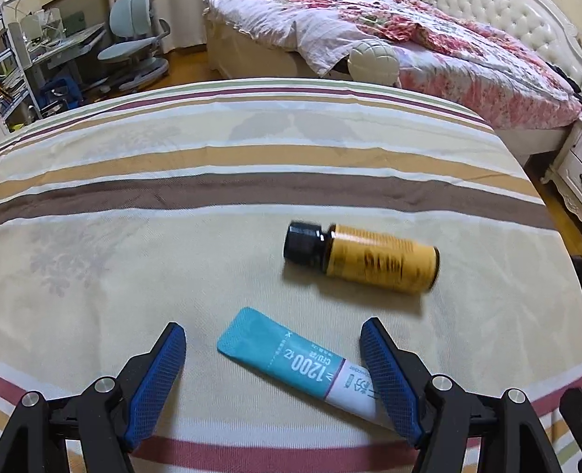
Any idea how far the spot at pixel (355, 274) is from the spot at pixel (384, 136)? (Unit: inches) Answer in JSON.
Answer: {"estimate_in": 5.5}
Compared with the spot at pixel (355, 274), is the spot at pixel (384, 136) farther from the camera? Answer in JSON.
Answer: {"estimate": true}
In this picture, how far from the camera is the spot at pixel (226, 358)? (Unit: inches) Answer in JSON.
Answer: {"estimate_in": 4.3}
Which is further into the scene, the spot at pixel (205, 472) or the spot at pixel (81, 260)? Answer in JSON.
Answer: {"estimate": "spot at pixel (81, 260)"}
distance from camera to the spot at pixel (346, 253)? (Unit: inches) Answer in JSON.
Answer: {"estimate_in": 4.9}
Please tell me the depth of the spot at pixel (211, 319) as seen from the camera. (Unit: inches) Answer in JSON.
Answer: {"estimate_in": 4.7}
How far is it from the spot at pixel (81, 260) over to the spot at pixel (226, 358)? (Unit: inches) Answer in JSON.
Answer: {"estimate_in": 4.2}
